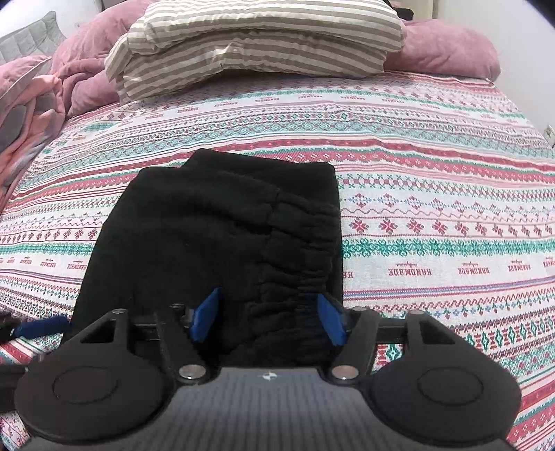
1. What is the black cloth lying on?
It is lying on a bed covered with a multicolored patterned spread.
2. For my depth test, please say which of the surface at (430, 195) and the surface at (349, 304) is the farther object.
surface at (430, 195)
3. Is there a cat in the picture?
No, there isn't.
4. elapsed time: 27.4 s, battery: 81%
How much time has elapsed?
The elapsed time is 27.4 s.
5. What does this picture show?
A piece of black fabric, partly folded, lies on a patterned bedspread in front of black gripper fingers, with striped and pink bedding behind it.
6. Say the depth of the pink-and-teal patterned bedspread @ (433, 194). Report lengths in mm. Roughly is fine. Number only.
236
7. Please tell me whether the surface at (173, 341) or the surface at (488, 212) is farther from the camera.
surface at (488, 212)
8. Please report the distance between the lens and the surface at (359, 332). Report lengths in mm. Roughly is fine. Number only.
76
